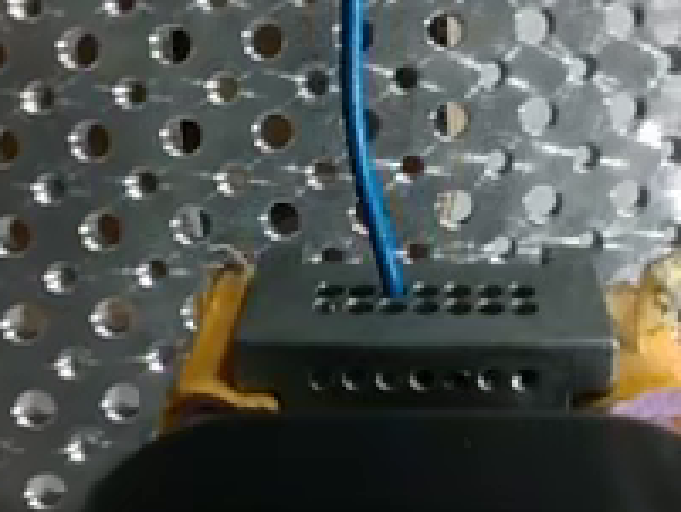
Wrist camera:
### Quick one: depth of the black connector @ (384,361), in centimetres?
About 11.0cm.

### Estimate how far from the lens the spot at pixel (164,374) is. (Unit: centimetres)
About 23.8cm.

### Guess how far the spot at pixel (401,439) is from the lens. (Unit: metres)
About 0.084m.

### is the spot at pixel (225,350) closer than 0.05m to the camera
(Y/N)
N.

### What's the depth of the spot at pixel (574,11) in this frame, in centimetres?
About 22.3cm.

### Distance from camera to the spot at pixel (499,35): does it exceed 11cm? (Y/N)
Y.

